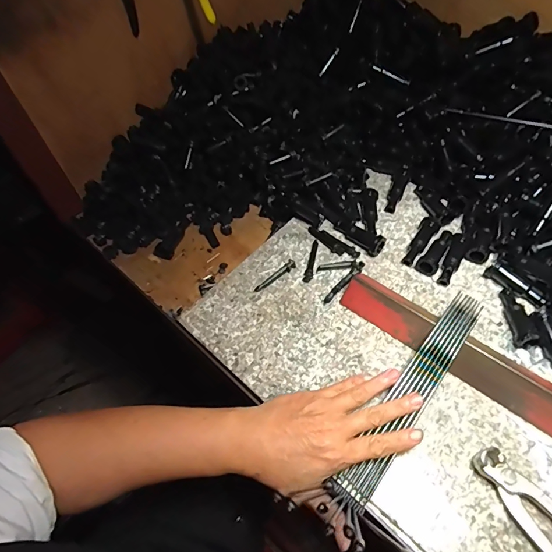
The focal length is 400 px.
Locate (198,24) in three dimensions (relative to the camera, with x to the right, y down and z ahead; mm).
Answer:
(-109, -352, 567)

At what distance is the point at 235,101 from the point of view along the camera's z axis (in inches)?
22.20

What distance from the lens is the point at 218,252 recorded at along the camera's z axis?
0.550 m

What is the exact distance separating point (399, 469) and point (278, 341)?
0.549 ft

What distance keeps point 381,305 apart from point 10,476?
0.364 metres

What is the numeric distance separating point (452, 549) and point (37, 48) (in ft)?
2.048

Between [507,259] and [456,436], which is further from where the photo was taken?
[507,259]

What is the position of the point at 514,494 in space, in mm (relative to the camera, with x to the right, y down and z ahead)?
(200, 183, 338)

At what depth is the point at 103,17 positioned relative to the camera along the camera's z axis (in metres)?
0.459

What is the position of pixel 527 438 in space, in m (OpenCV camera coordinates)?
(0.231, 0.149, 0.370)

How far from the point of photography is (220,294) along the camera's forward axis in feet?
1.571

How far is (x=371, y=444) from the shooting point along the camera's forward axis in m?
0.351

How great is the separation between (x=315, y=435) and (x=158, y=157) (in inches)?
16.34

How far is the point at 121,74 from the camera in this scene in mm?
550

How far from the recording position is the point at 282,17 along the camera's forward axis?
664mm

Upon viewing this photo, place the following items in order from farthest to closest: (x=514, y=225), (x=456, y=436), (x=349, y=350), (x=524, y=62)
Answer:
(x=524, y=62)
(x=514, y=225)
(x=349, y=350)
(x=456, y=436)

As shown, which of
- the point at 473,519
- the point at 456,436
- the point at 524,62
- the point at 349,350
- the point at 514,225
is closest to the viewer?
the point at 473,519

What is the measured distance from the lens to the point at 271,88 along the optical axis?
54.6 cm

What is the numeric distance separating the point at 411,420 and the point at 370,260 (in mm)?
192

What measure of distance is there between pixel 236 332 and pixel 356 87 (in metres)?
0.412

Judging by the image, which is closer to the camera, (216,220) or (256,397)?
(256,397)

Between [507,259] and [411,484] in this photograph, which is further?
[507,259]

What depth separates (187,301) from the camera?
20.07 inches
